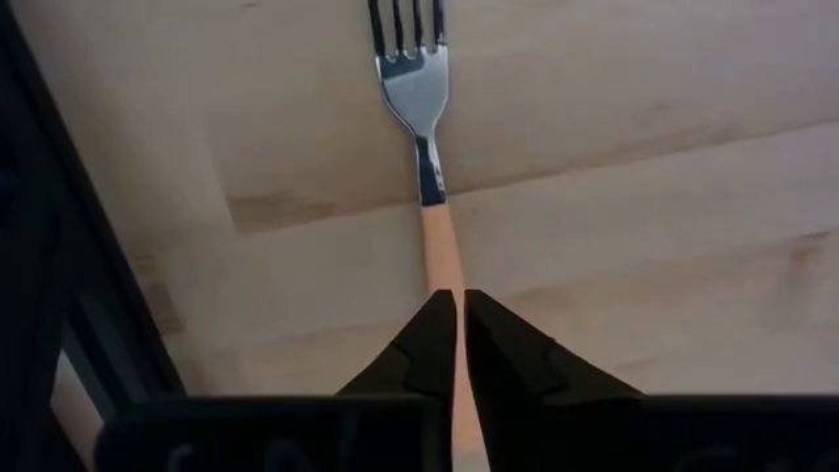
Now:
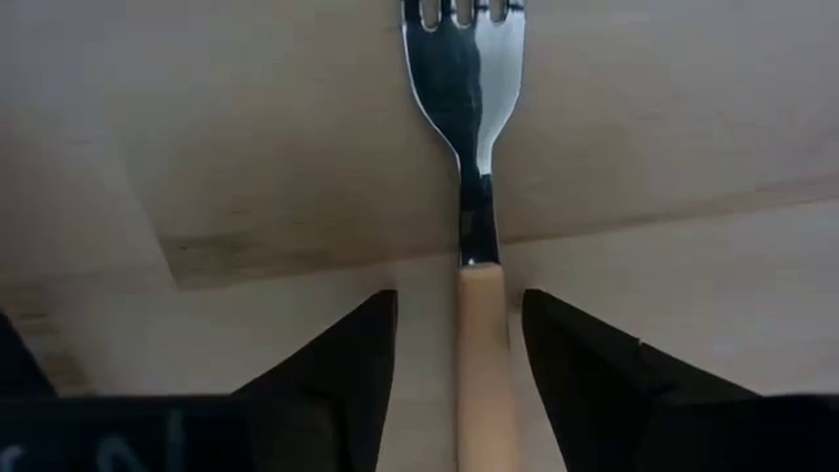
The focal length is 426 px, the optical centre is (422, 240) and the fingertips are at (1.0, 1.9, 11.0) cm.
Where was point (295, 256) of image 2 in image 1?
[314, 207]
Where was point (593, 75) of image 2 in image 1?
[493, 82]
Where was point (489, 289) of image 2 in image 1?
[441, 218]
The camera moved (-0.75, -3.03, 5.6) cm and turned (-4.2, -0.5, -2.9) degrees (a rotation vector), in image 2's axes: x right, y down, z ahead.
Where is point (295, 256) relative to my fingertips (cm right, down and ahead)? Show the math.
Same point in image 1: (314, 207)
Lens distortion: small
With the camera's turn undone = (314, 207) rotated by (4.2, 0.5, 2.9) degrees = (320, 170)
Disparity in y = 170 − 256 = -86 px
Pixels from centre = 170 − 240 = -70 px
Depth = (focal length × move down − pixels from centre × move ahead) / disparity = (426 × (-3.03) − (-70) × 5.6) / (-86) = (-1290.78 − (-392)) / (-86) = -898.78 / (-86) = 10.5 cm
Right of the camera = (x − centre x) × depth / focal length = (295 − 422) × 10.5 / 426 = -3.1 cm
Down from the camera = (y − centre y) × depth / focal length = (256 − 240) × 10.5 / 426 = 0.4 cm
From the fingertips = (right, down, depth) − fingertips = (-3.1, 0.4, 10.5) − (1.0, 1.9, 11.0) = (-4.1, -1.5, -0.5) cm
Is that point where the fingertips would close? maybe
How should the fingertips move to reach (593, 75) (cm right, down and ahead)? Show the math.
Same point in image 1: (493, 82)
Lens distortion: small
With the camera's turn undone = (493, 82) rotated by (4.2, 0.5, 2.9) degrees = (508, 49)
Disparity in x = 508 − 593 = -85 px
Pixels from centre = 508 − 422 = 86 px
Depth = (focal length × move right − pixels from centre × move ahead) / disparity = (426 × (-0.75) − 86 × 5.6) / (-85) = (-319.5 − 481.6) / (-85) = -801.1 / (-85) = 9.4 cm
Right of the camera = (x − centre x) × depth / focal length = (593 − 422) × 9.4 / 426 = 3.8 cm
Down from the camera = (y − centre y) × depth / focal length = (75 − 240) × 9.4 / 426 = -3.6 cm
From the fingertips = (right, down, depth) − fingertips = (3.8, -3.6, 9.4) − (1.0, 1.9, 11.0) = (2.8, -5.5, -1.6) cm
Is that point where the fingertips would close? no
